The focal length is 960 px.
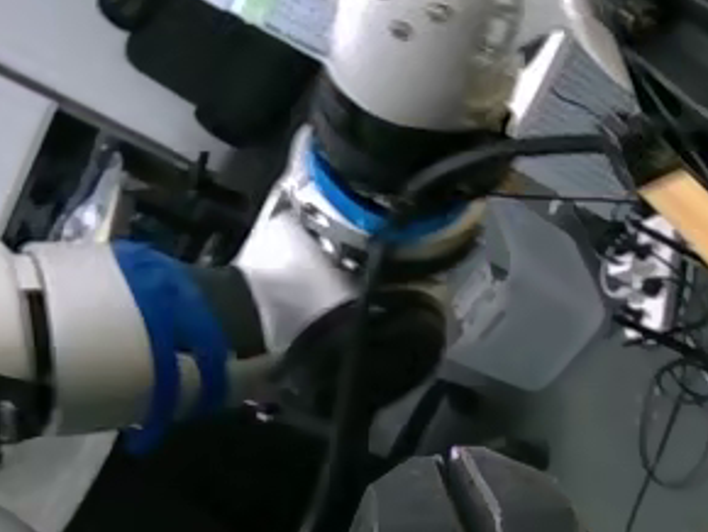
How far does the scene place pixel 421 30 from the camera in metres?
0.280

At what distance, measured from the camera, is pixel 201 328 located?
31.7 centimetres

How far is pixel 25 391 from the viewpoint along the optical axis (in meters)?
0.294

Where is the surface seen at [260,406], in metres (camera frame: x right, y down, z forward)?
(-0.035, 0.053, 0.355)

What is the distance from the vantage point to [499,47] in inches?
11.31

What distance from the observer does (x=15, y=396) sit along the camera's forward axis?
29.3cm

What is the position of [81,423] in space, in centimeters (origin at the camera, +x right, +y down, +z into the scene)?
(-8.9, 5.1, 30.8)

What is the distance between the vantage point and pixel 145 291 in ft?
1.017

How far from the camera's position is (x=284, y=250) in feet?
1.122

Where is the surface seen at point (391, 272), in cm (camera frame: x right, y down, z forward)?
(1.4, 0.3, 34.1)

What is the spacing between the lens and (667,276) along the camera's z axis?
53.44 inches

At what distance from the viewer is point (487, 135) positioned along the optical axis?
314mm
